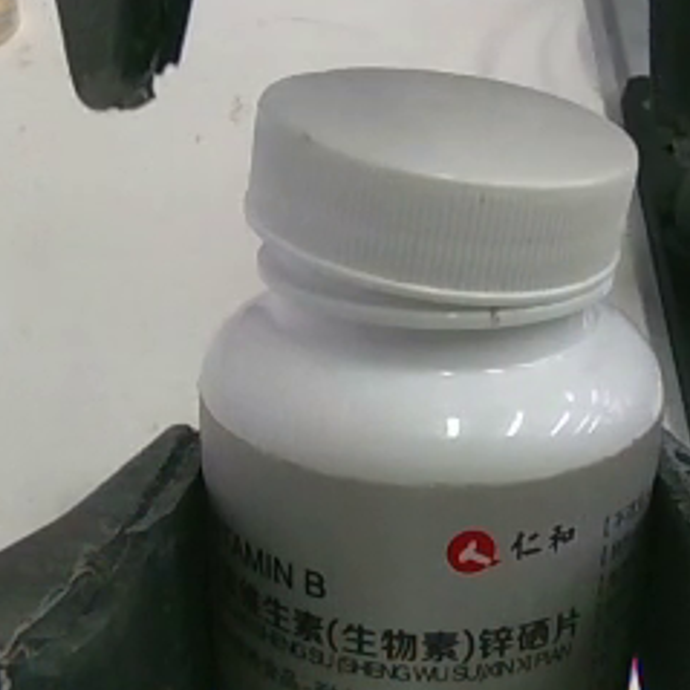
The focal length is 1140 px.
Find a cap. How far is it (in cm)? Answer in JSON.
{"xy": [414, 183], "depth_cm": 9.9}
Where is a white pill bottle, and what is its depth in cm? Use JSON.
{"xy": [434, 405], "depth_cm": 10.4}
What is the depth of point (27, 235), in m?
0.428
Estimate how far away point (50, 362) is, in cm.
39.6
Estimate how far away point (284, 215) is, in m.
0.106
